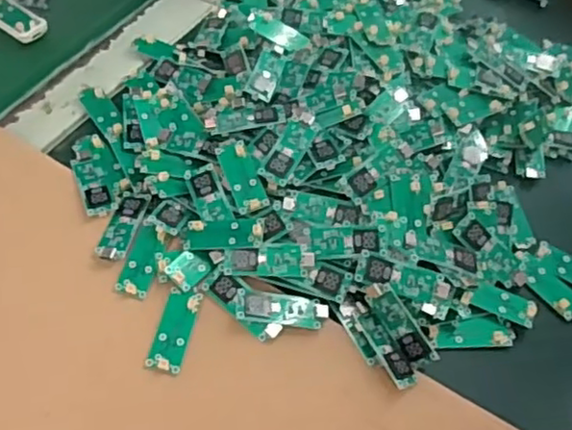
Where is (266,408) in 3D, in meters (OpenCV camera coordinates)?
(-0.011, 0.102, 0.356)

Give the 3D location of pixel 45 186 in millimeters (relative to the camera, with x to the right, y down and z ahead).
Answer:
(-151, -18, 404)

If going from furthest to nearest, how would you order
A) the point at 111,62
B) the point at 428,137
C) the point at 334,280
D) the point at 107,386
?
1. the point at 111,62
2. the point at 428,137
3. the point at 334,280
4. the point at 107,386

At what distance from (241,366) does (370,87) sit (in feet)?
0.677

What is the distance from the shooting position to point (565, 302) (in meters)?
0.410

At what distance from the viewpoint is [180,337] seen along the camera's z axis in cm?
36.2

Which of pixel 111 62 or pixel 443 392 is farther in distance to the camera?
pixel 111 62

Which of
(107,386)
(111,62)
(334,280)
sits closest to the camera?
(107,386)

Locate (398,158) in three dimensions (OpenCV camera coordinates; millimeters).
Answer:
(70, -36, 414)

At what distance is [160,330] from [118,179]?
0.106 m

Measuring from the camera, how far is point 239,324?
0.371 metres

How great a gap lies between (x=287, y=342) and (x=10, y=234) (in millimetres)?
178

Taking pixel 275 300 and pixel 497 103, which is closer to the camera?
pixel 275 300

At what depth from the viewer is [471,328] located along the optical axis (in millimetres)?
397

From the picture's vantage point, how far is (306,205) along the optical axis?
1.328 feet

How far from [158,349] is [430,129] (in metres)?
0.221

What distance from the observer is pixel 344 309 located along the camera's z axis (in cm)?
38.1

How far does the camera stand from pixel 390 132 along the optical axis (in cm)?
43.4

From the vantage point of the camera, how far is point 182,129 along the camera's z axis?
431mm

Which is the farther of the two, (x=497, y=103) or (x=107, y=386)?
(x=497, y=103)

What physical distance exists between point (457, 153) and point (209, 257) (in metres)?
0.179

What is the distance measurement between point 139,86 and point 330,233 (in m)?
0.179

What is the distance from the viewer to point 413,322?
37.3 cm
